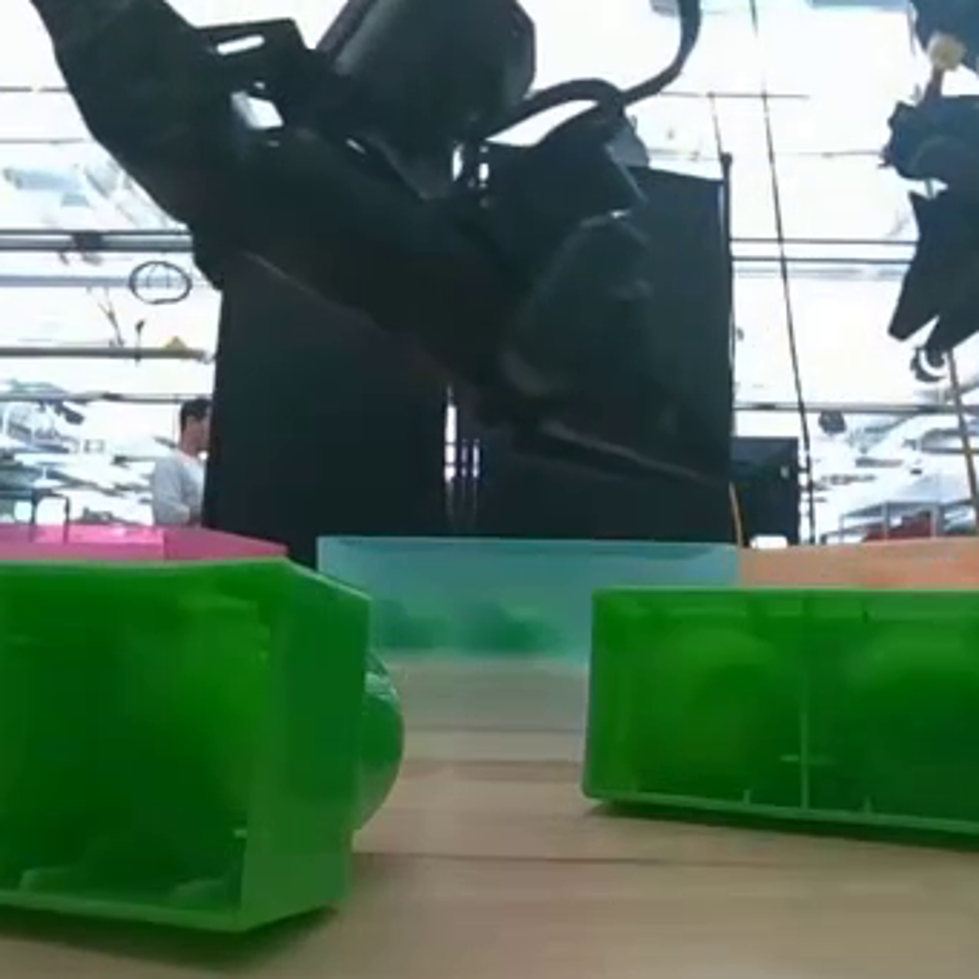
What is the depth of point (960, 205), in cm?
48.4
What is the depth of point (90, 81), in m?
0.347
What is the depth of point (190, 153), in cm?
34.8
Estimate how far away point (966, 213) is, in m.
0.482
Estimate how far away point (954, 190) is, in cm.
46.3
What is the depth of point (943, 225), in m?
0.506
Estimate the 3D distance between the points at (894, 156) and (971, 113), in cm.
4.4
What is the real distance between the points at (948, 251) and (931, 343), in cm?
9.3
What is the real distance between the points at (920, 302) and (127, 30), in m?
0.415
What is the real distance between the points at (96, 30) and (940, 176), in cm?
38.9
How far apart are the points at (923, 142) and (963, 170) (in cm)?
2.6
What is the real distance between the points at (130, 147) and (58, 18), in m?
0.071
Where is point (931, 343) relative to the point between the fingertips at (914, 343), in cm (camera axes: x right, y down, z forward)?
2.2, -0.4, 2.5
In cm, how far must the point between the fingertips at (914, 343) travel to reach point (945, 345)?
3.5
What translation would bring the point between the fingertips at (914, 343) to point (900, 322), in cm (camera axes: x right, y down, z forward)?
-2.3, -0.6, -3.3
